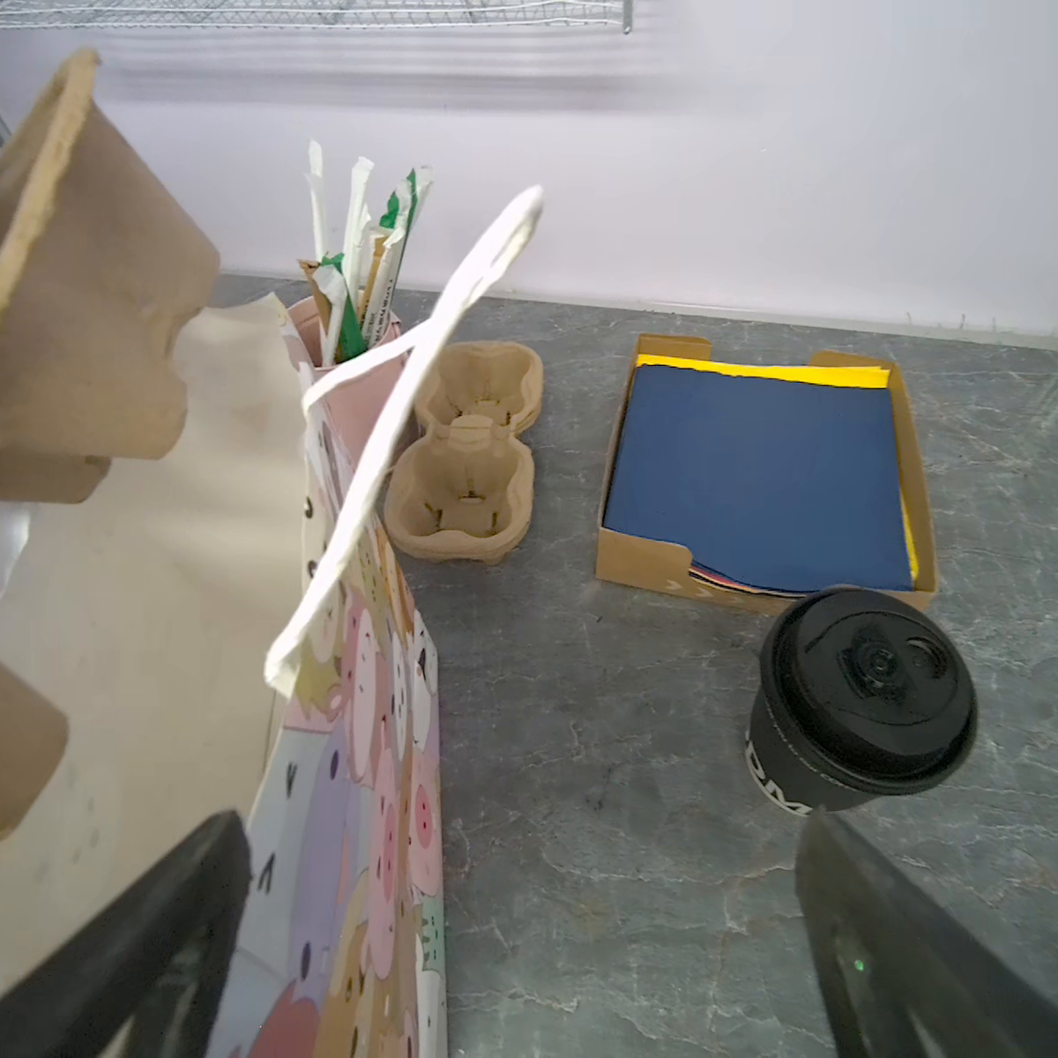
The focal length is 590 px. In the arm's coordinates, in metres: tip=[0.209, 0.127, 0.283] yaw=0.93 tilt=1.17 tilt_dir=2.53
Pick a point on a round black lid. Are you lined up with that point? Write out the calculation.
Round black lid: pixel (872, 674)
Going straight down, the gripper lands at: (561, 979)
Offset right in the picture ≈ 0.144 m
Offset up in the picture ≈ 0.090 m
Picture right, in the arm's axes = (cos(yaw), sin(yaw)) = (cos(0.93), sin(0.93)) = (0.598, 0.802)
Picture up, in the arm's axes = (-sin(yaw), cos(yaw)) = (-0.802, 0.598)
Move = offset right × picture right + offset up × picture up = 0.144 × (0.598, 0.802) + 0.090 × (-0.802, 0.598) = (0.014, 0.169) m
New position = tip + move = (0.209, 0.127) + (0.014, 0.169) = (0.223, 0.296) m
Length of the move = √(0.014² + 0.169²) = 0.170 m
Lined up (within 0.02 m)? 0.170 ≥ 0.02, so no
